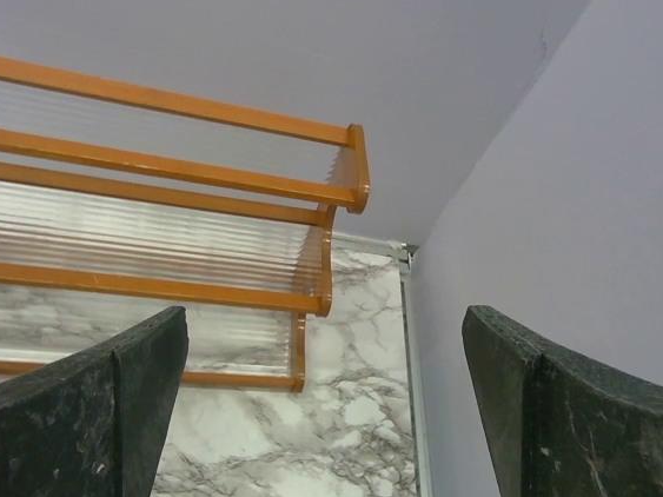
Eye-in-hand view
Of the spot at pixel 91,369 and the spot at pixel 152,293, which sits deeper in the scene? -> the spot at pixel 152,293
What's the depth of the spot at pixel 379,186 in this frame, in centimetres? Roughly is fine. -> 73 centimetres
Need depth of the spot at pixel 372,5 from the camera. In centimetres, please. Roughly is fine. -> 51 centimetres
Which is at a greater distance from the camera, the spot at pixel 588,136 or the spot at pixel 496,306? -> the spot at pixel 496,306
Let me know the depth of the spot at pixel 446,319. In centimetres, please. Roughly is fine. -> 69 centimetres
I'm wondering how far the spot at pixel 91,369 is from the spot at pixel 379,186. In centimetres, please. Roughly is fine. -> 66 centimetres
